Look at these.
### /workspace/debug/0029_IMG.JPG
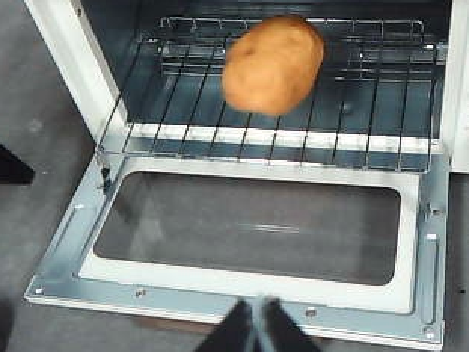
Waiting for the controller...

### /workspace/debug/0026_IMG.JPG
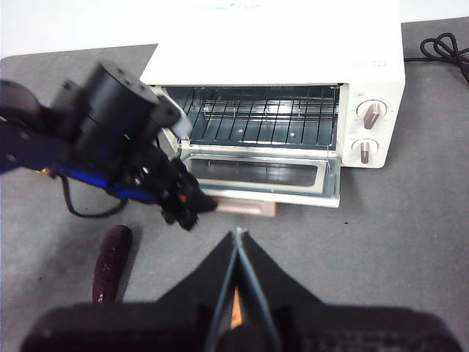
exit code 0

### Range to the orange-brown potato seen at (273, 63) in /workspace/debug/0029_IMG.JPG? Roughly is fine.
48 cm

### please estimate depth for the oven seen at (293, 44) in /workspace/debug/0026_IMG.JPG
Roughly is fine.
47 cm

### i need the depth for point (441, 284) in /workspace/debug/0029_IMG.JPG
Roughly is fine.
45 cm

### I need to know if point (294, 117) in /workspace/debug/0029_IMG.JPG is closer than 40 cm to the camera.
nope

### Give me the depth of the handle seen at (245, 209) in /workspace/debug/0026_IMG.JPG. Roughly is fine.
53 cm

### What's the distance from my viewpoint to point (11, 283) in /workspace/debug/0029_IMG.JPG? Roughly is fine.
56 cm

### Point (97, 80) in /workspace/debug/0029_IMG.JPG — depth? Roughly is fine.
53 cm

